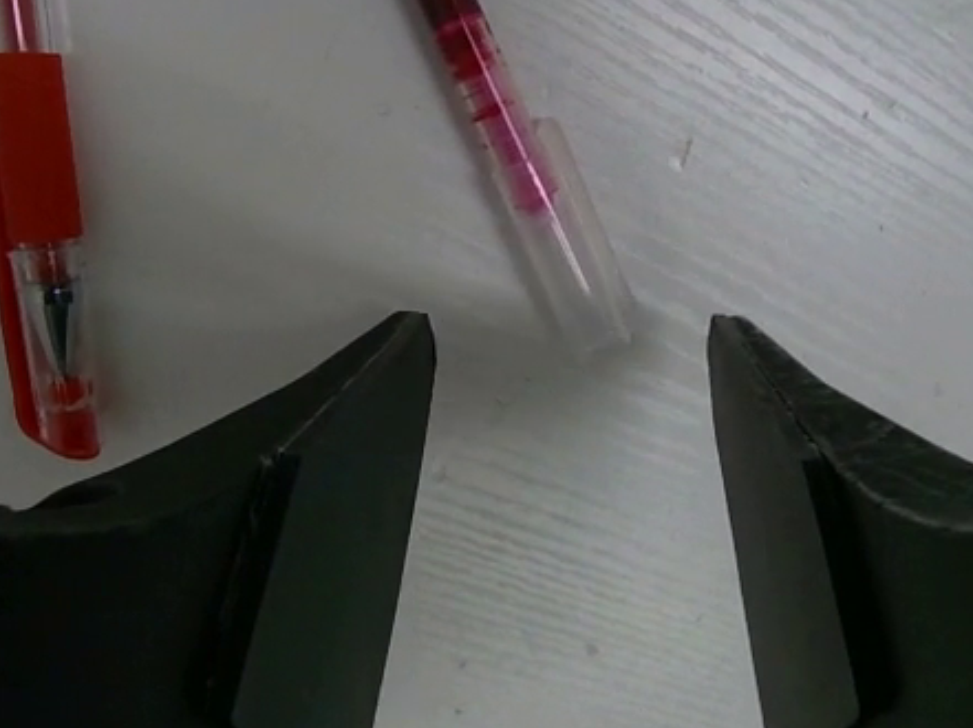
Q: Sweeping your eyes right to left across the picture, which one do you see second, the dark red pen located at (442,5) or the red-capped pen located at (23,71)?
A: The red-capped pen.
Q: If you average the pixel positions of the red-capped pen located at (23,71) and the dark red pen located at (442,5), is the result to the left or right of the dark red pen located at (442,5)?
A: Left.
